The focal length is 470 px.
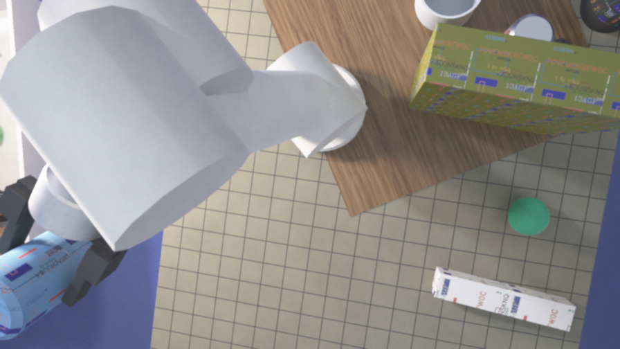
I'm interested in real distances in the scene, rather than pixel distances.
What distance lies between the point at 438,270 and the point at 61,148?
59.8cm

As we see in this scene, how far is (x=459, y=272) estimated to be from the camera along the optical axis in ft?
2.434

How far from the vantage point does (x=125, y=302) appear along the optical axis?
1.499m

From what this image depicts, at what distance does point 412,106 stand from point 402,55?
8.9cm

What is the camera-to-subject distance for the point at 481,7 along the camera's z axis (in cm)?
71.8

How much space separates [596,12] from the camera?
655 millimetres

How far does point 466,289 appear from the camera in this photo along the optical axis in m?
0.705

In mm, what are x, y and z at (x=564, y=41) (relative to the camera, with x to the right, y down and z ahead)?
(379, -198, 700)

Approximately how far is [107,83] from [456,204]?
1.966ft

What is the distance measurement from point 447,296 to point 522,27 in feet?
1.285

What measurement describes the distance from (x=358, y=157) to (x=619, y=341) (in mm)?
1043

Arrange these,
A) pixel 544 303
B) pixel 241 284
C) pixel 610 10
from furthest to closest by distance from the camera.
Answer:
pixel 241 284
pixel 544 303
pixel 610 10

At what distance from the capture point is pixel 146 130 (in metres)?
0.257

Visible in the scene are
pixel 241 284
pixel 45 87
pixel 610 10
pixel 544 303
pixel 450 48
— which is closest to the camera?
pixel 45 87

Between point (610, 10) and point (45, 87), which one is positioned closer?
point (45, 87)

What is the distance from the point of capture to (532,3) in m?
0.706

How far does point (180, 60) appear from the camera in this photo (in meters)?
0.302

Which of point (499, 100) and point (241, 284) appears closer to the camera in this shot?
point (499, 100)

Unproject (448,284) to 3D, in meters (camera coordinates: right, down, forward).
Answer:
(0.208, 0.165, 0.708)

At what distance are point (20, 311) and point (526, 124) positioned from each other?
2.000ft

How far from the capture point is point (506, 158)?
28.57 inches

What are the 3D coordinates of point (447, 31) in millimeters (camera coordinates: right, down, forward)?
(129, -134, 442)

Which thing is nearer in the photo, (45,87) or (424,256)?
(45,87)
